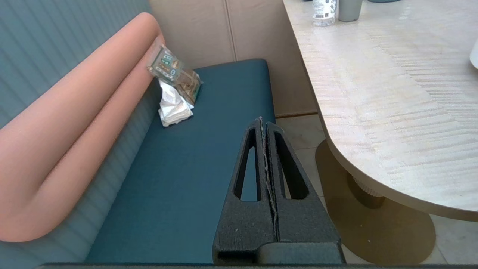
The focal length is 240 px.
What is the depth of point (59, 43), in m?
0.604
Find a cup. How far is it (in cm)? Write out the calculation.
Position in the image: (347, 15)
Edge pixels: (338, 10), (360, 10)
Size in the image = 360 - 338 = 22 px
Physical size ≈ 6.3 cm
Distance from the camera = focal length · physical size / size in the image = 240 · 6.3 / 22 = 68.7 cm
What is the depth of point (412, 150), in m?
0.334
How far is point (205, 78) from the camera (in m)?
1.268
